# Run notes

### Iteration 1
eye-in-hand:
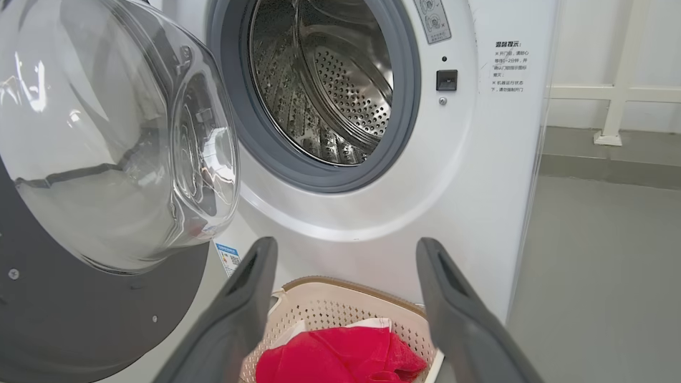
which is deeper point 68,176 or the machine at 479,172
The machine at 479,172
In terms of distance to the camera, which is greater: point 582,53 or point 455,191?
Point 582,53
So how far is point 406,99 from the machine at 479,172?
12.2 cm

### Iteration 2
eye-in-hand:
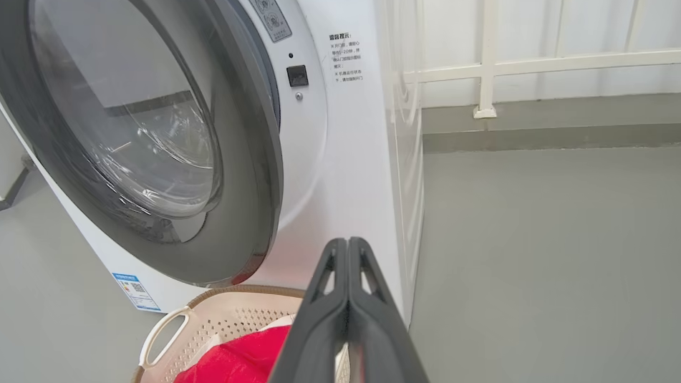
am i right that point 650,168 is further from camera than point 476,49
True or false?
False
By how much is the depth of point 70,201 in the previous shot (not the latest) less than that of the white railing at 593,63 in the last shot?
88.1 cm
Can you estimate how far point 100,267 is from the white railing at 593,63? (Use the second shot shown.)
163.7 cm

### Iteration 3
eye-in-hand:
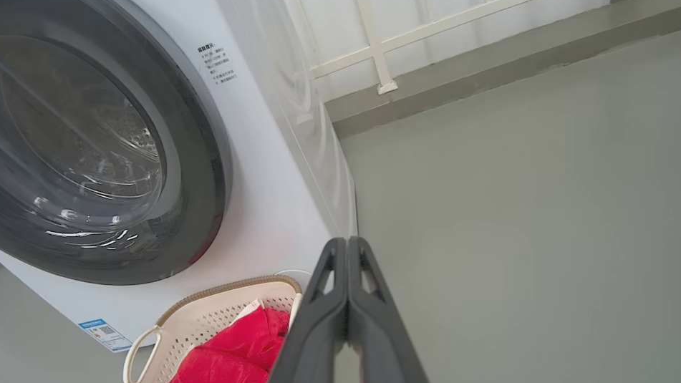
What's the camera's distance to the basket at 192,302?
64.6 cm
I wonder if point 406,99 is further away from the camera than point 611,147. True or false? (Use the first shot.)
False
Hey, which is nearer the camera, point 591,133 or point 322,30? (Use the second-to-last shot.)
Point 322,30
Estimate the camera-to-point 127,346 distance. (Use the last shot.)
76.1 cm
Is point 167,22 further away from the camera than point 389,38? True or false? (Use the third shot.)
False
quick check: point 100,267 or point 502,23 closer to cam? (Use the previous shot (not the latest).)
Point 100,267
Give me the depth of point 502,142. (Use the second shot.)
119.3 cm
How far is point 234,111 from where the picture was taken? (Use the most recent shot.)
47.3 cm
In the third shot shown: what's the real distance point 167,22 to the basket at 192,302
47.2 cm
